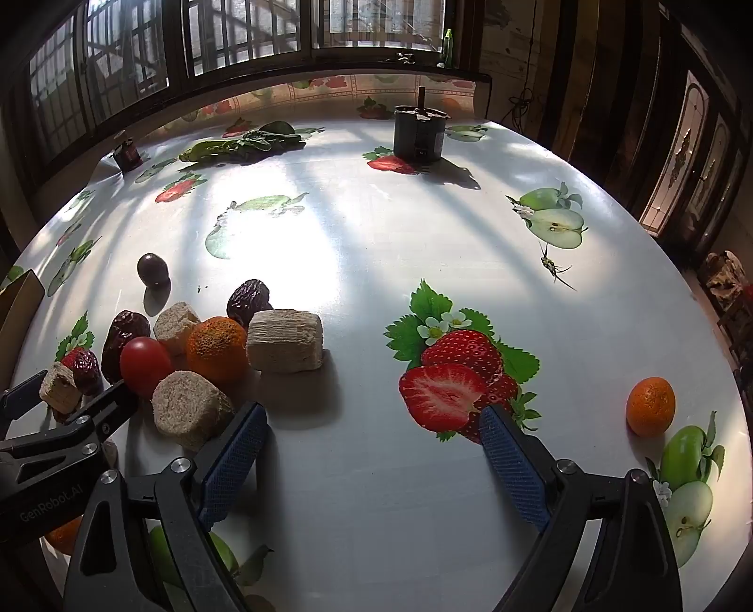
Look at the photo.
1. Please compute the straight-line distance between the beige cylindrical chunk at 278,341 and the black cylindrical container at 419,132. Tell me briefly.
Around 27.3cm.
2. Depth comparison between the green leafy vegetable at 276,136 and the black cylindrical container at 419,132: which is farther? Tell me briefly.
It would be the green leafy vegetable.
